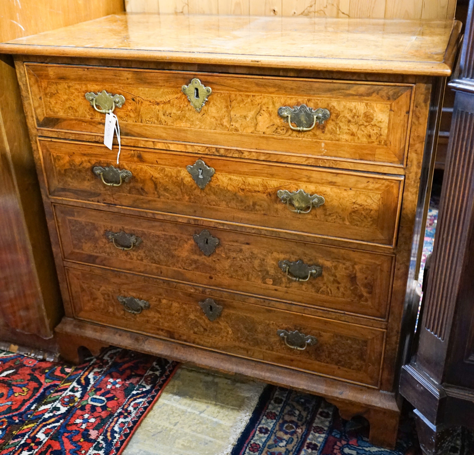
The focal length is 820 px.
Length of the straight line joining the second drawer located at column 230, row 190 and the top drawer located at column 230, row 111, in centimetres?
18.5 cm
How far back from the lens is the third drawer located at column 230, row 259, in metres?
1.924 m
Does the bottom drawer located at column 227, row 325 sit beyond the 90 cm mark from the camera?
yes
